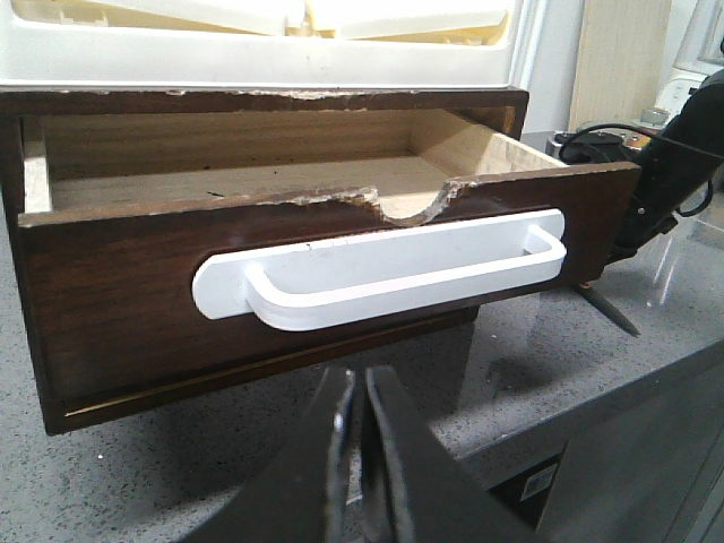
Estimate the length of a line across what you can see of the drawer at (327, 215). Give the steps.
Physical span: about 28.8 cm
Edges: (18, 273), (596, 165)
Apparent span = sqrt((596 - 18)^2 + (273 - 165)^2) = 588 px
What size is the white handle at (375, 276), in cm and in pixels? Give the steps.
Physical span: about 18.1 cm
Edges: (196, 302), (564, 249)
Apparent span = sqrt((564 - 196)^2 + (302 - 249)^2) = 372 px
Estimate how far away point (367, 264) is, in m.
0.251
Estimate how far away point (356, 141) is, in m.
0.504
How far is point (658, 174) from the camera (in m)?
0.480
